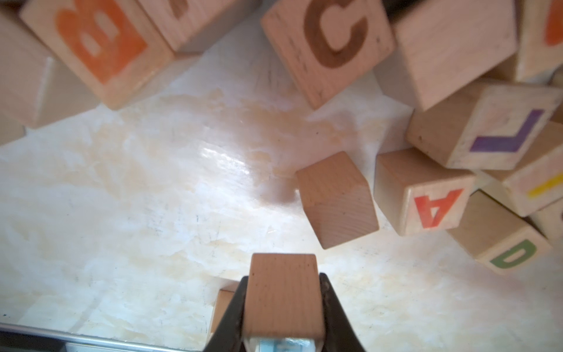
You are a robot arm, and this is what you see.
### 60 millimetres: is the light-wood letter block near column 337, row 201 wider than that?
no

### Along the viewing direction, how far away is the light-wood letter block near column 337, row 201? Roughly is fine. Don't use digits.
eighty-five millimetres

